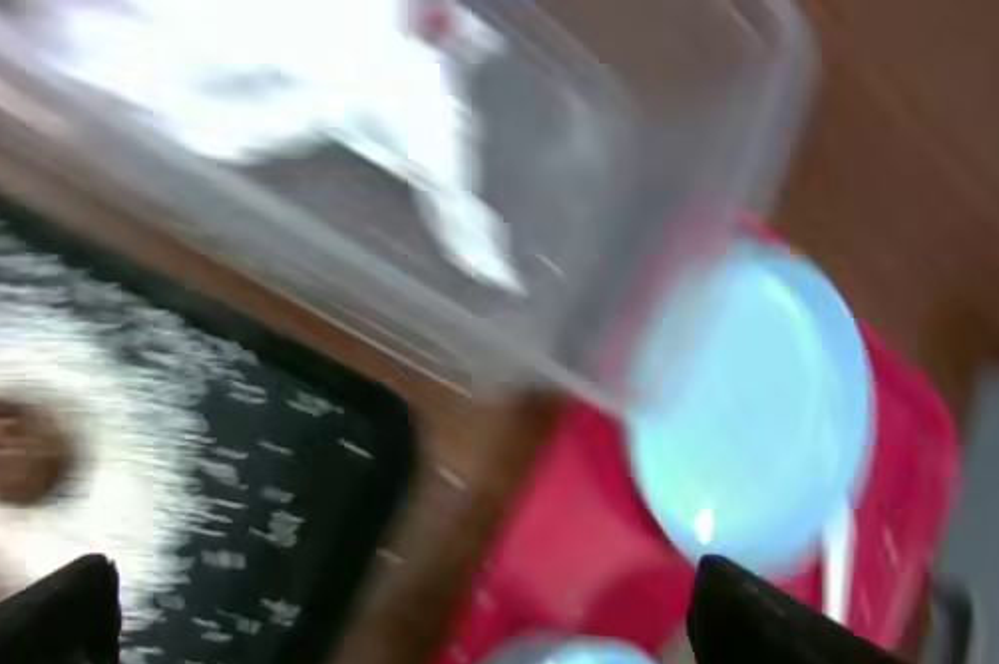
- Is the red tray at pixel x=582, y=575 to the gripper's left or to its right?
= right
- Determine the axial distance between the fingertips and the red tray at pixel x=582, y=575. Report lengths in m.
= 0.188
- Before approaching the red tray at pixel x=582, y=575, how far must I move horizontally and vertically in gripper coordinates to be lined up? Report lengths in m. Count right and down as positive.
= 0.093, 0.183
